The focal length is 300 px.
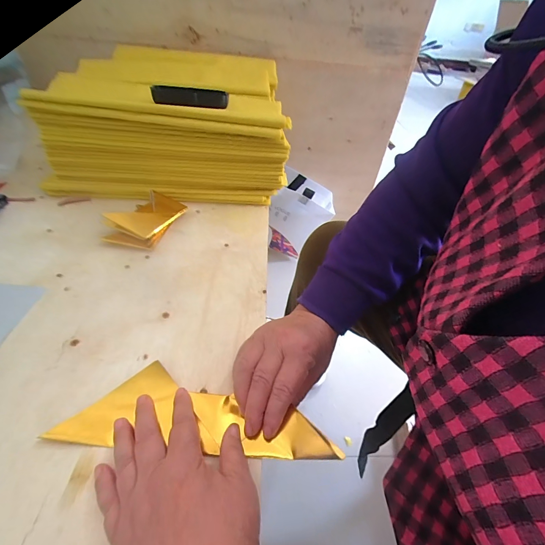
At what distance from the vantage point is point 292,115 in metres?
0.85

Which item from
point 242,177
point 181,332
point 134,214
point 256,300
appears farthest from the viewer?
point 242,177

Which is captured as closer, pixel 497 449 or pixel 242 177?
pixel 497 449

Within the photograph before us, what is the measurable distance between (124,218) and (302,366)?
324 millimetres

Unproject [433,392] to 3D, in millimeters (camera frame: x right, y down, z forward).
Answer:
(99, 74, 184)

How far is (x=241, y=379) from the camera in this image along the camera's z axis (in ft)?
0.86

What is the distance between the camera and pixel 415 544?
22.9 centimetres

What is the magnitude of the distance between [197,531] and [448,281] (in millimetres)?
224

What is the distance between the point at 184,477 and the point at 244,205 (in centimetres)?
41.1

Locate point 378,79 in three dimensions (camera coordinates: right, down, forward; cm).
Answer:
(28.5, -51.9, 80.7)

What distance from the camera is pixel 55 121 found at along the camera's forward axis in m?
0.43

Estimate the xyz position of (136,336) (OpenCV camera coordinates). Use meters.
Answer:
(-0.146, 0.069, 0.322)

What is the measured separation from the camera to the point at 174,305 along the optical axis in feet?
1.18

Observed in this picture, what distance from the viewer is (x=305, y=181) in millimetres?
938

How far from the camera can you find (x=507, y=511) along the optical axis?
0.14 meters

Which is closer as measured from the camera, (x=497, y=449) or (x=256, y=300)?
(x=497, y=449)

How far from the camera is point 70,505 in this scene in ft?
0.72

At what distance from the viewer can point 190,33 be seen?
29.47 inches

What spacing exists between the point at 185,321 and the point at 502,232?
11.76 inches

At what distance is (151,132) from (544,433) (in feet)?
1.69

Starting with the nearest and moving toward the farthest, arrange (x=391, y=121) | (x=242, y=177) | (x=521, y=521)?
(x=521, y=521)
(x=242, y=177)
(x=391, y=121)

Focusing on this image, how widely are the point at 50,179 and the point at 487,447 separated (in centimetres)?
62.0

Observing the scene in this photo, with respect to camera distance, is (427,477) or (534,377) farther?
(427,477)
